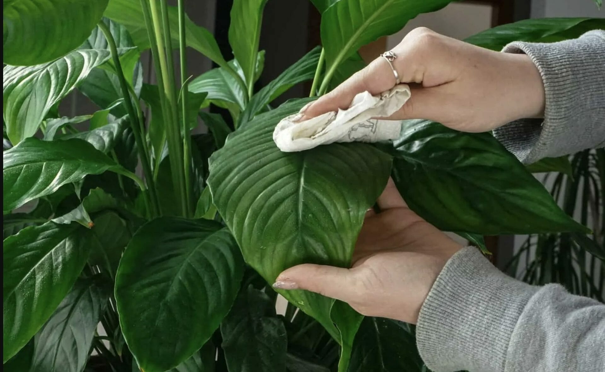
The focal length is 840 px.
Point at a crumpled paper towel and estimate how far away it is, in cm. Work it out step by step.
Location: (344, 123)
Endpoints: (274, 141), (408, 98)
Apparent span = √((408 - 274)² + (141 - 98)²) = 141 px
Real span ≈ 8.2 cm
Distance = focal length × real span / apparent span = 840 × 8.2 / 141 = 48.9 cm
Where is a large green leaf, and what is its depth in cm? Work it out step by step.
Location: (470, 184)
Endpoints: (394, 145), (585, 231)
Apparent span = √((585 - 394)² + (231 - 145)²) = 209 px
Real span ≈ 13.4 cm
Distance = focal length × real span / apparent span = 840 × 13.4 / 209 = 53.9 cm
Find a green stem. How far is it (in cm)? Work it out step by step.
Location: (131, 120)
Endpoints: (104, 22), (157, 213)
Apparent span = √((157 - 104)² + (213 - 22)²) = 198 px
Real span ≈ 14.5 cm
Distance = focal length × real span / apparent span = 840 × 14.5 / 198 = 61.5 cm
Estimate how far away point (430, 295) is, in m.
0.512
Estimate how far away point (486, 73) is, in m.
0.522
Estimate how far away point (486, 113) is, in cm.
53.3
